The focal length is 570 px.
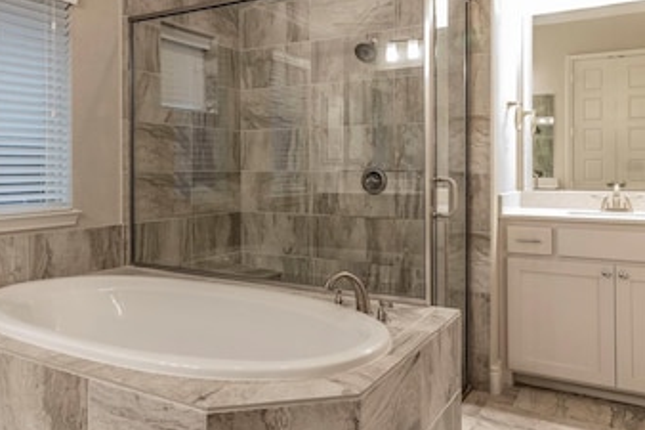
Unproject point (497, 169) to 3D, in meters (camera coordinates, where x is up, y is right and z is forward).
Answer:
(0.23, 0.84, 2.87)

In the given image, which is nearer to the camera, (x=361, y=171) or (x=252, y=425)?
(x=252, y=425)

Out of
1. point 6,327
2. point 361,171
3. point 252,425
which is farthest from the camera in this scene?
point 361,171

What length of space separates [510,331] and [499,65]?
133 centimetres

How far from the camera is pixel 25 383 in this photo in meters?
1.62

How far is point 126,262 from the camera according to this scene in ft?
10.3

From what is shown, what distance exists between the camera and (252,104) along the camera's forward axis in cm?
339

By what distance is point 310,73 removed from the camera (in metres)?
3.23

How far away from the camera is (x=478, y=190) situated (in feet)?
9.31

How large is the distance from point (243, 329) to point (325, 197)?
3.57 feet

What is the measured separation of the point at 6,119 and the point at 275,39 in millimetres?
1484

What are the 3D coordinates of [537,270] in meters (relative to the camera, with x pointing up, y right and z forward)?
(-0.26, 1.03, 2.90)

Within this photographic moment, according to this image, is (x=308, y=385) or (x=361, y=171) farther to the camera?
(x=361, y=171)

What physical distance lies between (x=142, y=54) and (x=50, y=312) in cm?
152

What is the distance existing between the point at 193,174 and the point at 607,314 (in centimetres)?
226

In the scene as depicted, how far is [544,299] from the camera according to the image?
2.89 m

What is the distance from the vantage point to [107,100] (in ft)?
9.71

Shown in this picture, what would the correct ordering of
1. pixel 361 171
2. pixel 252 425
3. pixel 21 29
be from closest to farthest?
1. pixel 252 425
2. pixel 21 29
3. pixel 361 171

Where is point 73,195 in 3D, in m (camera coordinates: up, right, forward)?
(0.10, -1.29, 2.79)

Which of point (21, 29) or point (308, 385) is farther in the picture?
point (21, 29)

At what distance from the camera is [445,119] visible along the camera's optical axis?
2.61 meters

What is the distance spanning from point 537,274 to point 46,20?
8.86 ft

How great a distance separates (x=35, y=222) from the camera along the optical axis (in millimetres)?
2595
